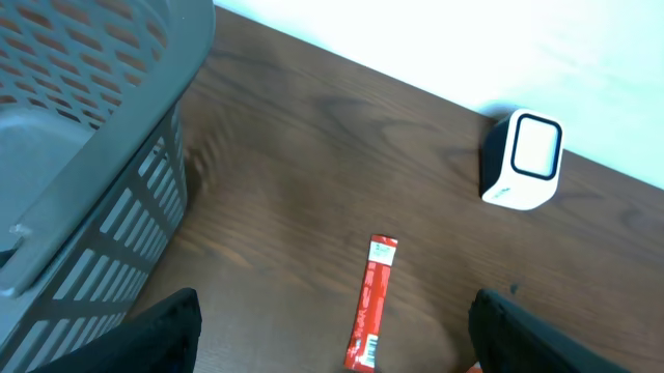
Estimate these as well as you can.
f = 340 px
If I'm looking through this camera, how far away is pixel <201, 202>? That's 40.2 centimeters.
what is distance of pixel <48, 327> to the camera Close to 17.1 centimeters.
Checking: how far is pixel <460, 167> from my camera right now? The camera is 51.2 centimeters from pixel <460, 167>.
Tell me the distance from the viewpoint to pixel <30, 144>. The depth is 35.8 centimeters.
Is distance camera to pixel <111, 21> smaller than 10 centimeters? no
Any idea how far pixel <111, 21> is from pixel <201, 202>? Around 22.7 centimeters, point to point.
